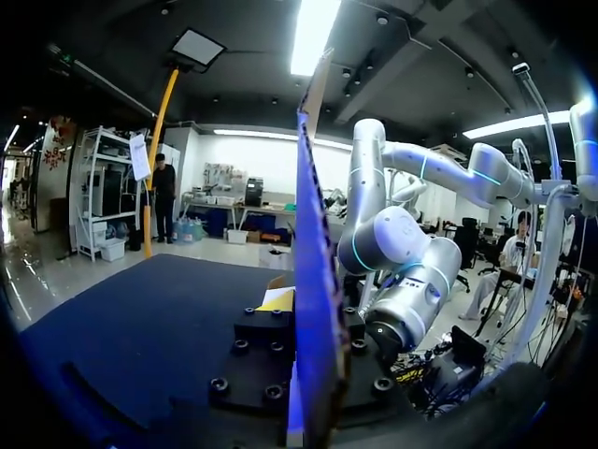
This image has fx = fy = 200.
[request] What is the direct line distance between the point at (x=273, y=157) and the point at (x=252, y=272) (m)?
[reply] 4.41 m
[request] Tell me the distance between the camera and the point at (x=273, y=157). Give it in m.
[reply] 4.67 m
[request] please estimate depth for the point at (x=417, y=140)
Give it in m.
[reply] 4.50 m
